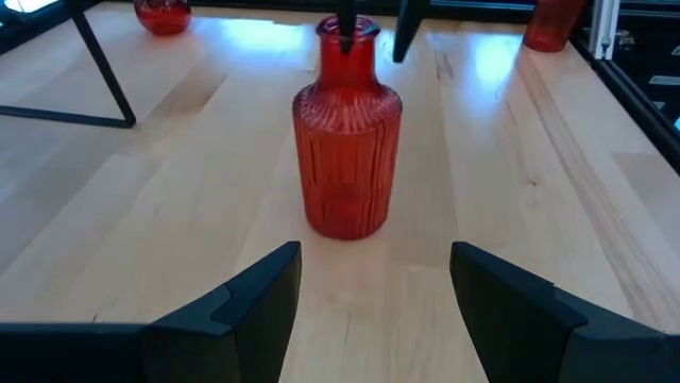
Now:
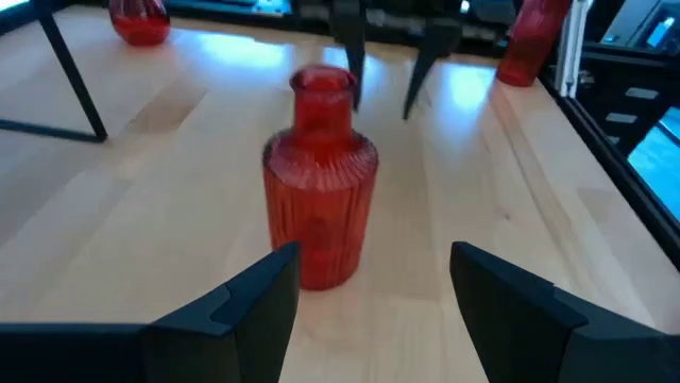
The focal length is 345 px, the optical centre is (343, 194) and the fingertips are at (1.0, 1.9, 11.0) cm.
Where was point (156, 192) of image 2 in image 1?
[183, 171]
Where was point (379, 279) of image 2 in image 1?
[402, 242]
